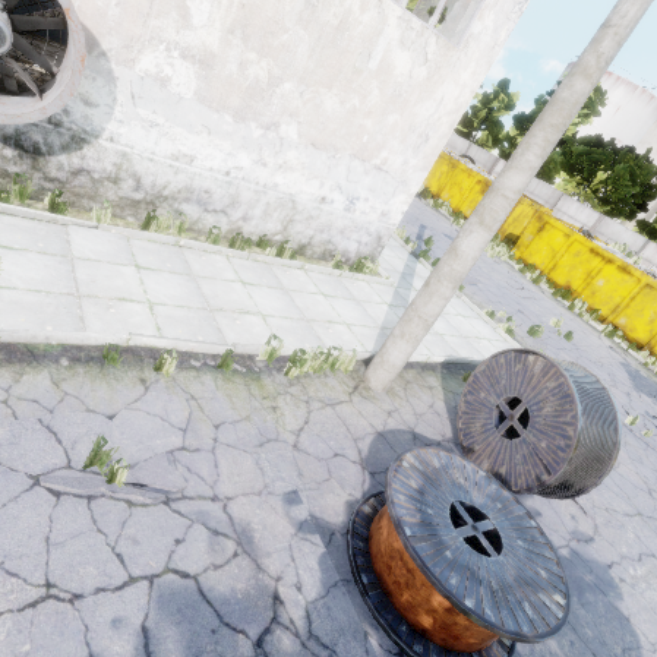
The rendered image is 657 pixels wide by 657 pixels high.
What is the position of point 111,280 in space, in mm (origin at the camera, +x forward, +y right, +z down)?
(6951, -3324, -743)

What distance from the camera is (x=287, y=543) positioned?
15.8 ft

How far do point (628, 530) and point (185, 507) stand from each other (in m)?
7.51

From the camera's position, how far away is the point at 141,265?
25.1ft

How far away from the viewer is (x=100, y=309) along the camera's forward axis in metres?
6.29

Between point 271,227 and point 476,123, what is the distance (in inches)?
1430

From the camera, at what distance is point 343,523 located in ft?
17.7

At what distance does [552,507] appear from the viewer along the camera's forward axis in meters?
7.69

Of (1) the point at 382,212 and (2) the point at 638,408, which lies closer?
(1) the point at 382,212

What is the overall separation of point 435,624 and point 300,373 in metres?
3.72

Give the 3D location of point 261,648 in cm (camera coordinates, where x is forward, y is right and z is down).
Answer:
(391, -57, 263)

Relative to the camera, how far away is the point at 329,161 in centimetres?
1004

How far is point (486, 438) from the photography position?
7374 millimetres

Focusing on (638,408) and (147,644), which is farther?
(638,408)

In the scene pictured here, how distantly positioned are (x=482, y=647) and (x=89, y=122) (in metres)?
8.85

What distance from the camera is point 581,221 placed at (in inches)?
1153

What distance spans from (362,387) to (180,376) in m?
3.13

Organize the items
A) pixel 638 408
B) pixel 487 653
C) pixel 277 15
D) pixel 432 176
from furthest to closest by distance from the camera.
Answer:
pixel 432 176, pixel 638 408, pixel 277 15, pixel 487 653

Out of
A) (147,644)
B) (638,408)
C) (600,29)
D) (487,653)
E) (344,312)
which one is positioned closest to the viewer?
(147,644)

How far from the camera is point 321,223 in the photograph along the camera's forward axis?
11.0 m

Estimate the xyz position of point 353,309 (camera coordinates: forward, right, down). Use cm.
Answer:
(1025, 52, -43)

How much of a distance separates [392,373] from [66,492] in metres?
5.09

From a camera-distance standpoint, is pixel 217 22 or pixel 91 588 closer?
pixel 91 588
